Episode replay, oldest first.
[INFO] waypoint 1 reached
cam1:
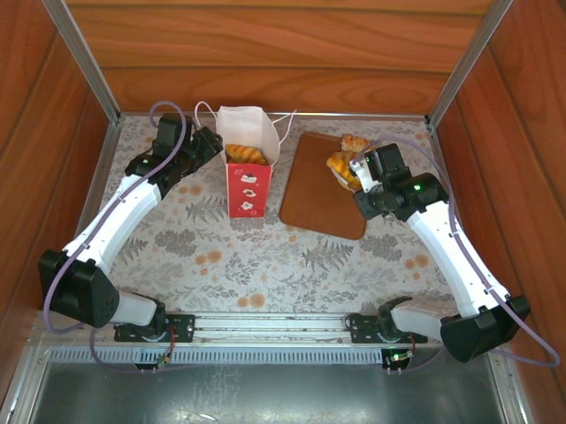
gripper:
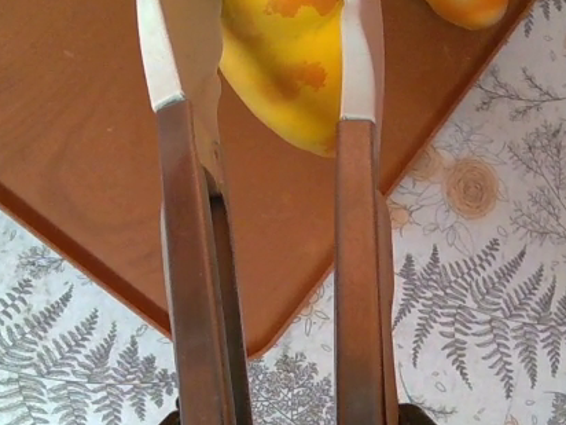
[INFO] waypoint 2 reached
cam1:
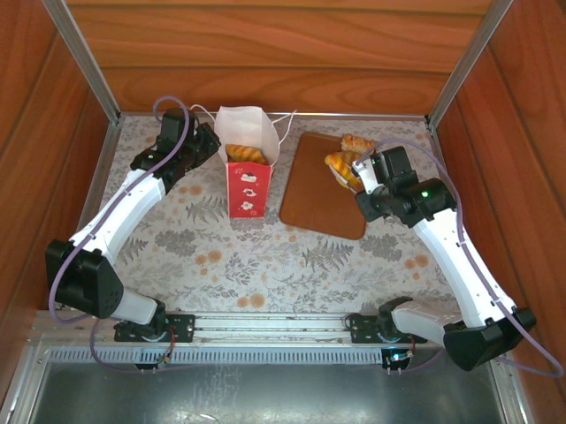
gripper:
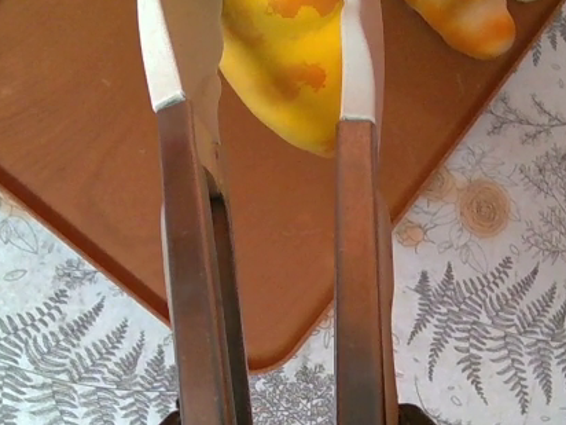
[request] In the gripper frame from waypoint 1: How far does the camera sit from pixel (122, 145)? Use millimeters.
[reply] It's roughly 298 mm from the lens.
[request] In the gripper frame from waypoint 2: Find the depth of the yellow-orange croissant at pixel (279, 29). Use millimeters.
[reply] Approximately 137 mm.
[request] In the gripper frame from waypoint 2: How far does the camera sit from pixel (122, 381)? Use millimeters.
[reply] Pixel (122, 381) sits about 302 mm away.
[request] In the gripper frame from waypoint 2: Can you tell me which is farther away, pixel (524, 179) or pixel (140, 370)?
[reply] That's pixel (524, 179).
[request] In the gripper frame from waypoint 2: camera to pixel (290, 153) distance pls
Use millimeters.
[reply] It's roughly 338 mm from the lens.
